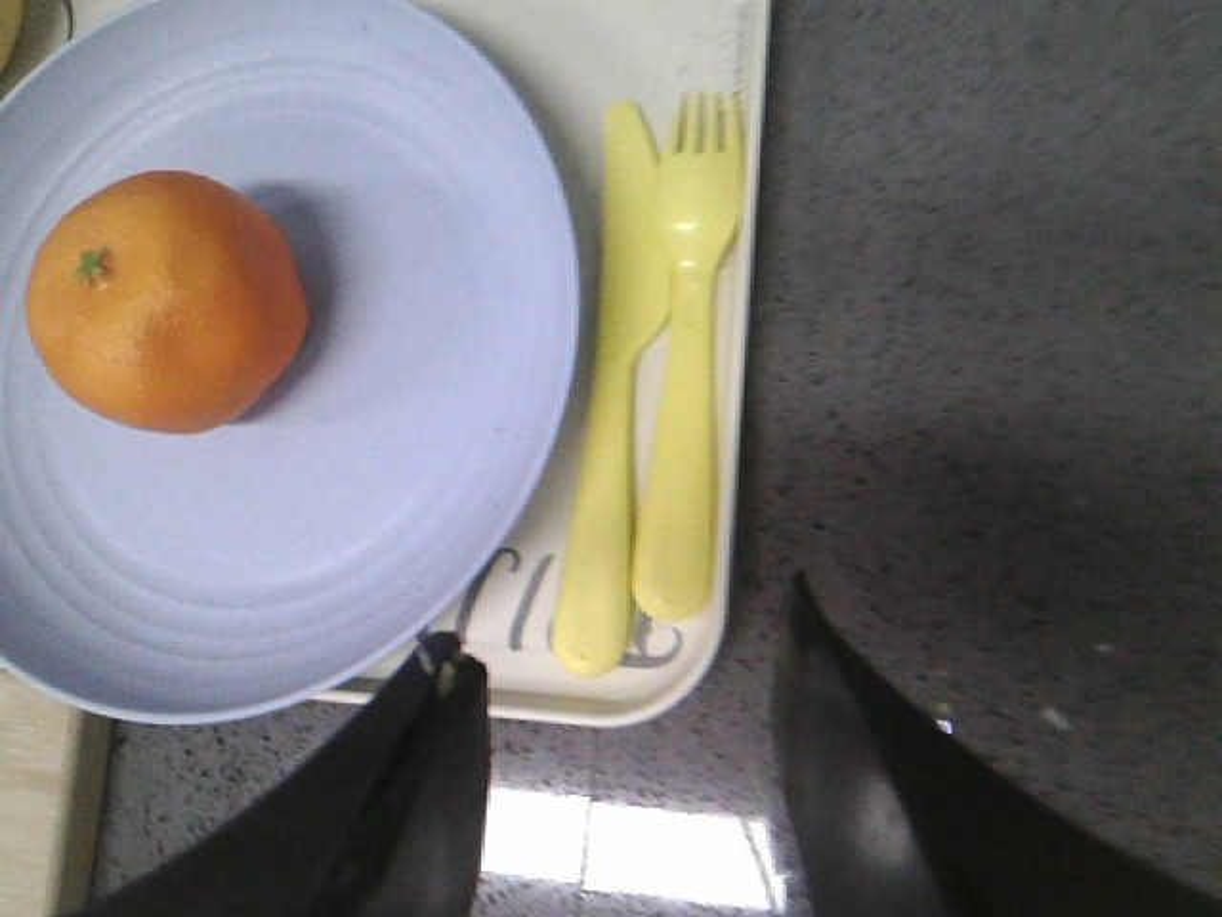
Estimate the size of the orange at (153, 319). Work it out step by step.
Real span: about 7.1 cm
Edges: (85, 405), (248, 201)
Span in the image = sqrt((248 - 85)^2 + (405 - 201)^2) = 261 px
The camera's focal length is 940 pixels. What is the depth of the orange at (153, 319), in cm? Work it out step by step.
Distance = focal length * real span / span in the image = 940 * 7.1 / 261 = 25.6 cm
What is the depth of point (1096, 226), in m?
0.263
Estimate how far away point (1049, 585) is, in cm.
25.2
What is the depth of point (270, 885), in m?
0.065
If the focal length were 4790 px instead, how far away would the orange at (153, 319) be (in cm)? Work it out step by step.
Distance = focal length * real span / span in the image = 4790 * 7.1 / 261 = 130.3 cm
